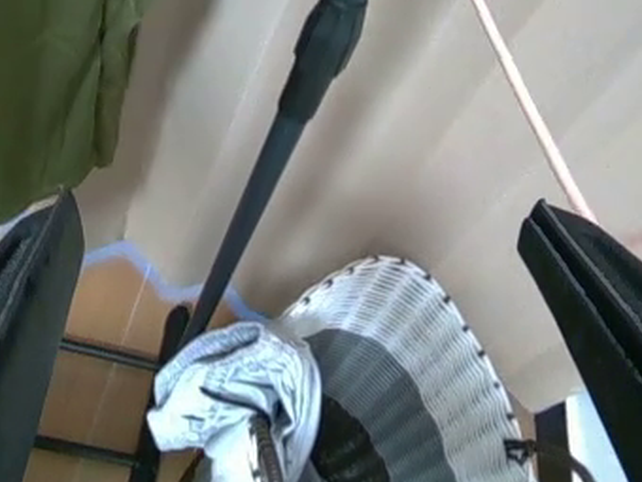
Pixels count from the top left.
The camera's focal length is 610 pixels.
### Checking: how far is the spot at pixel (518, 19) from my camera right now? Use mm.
599 millimetres or so.

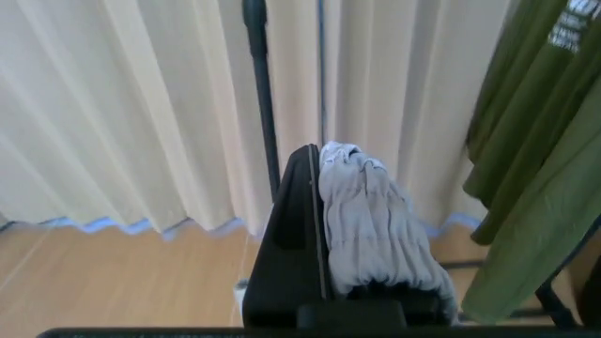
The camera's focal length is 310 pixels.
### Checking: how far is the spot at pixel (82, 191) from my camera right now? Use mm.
990 millimetres or so.

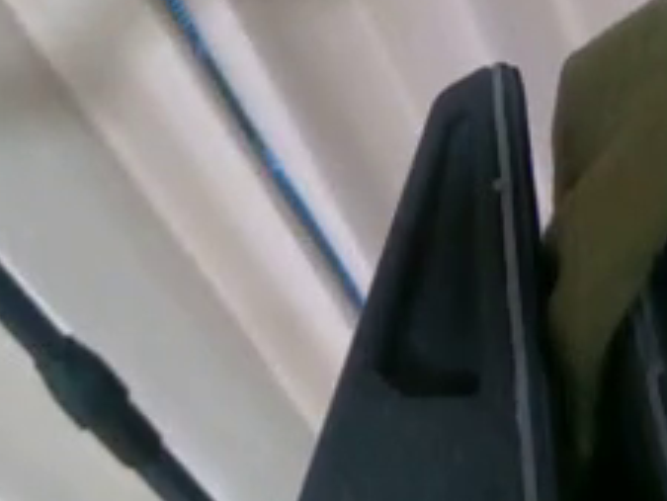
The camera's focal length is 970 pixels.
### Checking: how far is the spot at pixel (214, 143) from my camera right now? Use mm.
718 millimetres or so.

